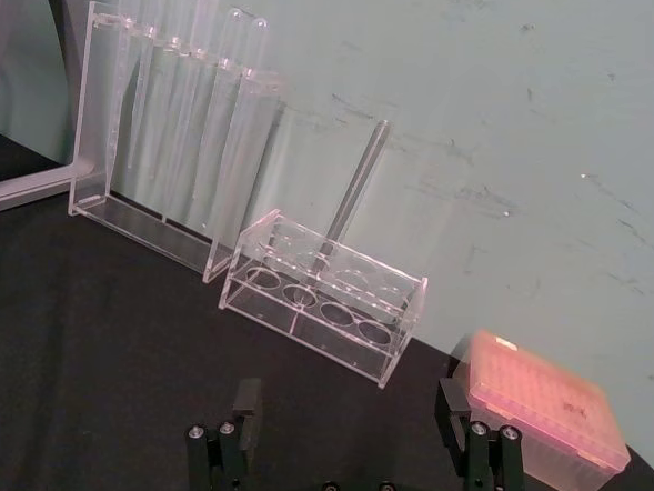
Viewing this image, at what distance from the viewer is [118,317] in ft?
1.05

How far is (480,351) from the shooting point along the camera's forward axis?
1.173ft

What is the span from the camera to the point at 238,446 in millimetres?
130

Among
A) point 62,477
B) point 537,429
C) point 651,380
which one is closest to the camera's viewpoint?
point 62,477

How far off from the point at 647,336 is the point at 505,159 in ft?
0.64

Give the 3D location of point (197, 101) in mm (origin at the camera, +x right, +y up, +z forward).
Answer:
(-122, 135, 412)

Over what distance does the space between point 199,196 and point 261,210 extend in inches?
2.66

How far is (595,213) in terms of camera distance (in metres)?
0.34

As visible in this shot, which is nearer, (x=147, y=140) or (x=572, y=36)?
(x=572, y=36)

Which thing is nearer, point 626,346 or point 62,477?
point 62,477

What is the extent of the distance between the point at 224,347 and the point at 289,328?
6.2 centimetres

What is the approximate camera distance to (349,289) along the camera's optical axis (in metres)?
0.42

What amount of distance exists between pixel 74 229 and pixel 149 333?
14.8 cm

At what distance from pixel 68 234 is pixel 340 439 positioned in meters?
0.29

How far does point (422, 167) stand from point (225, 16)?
0.20 meters

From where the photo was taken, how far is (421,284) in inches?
15.28

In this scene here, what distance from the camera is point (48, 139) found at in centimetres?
48.9

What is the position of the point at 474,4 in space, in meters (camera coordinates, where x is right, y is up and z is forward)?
(0.109, 0.177, 0.321)

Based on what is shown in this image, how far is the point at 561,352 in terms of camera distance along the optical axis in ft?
1.29

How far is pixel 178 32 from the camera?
0.35 metres

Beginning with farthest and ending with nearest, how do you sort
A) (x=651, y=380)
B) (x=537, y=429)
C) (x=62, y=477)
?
(x=651, y=380) → (x=537, y=429) → (x=62, y=477)

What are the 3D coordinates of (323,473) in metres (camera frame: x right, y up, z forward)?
(-0.002, -0.145, 0.273)
